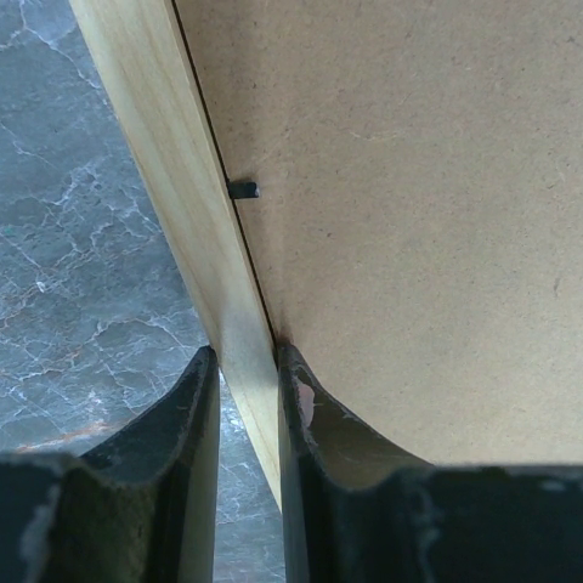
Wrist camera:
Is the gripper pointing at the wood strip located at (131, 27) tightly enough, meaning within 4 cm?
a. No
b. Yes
a
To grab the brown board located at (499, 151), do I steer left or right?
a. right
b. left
a
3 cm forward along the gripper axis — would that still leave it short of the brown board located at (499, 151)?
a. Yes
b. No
b
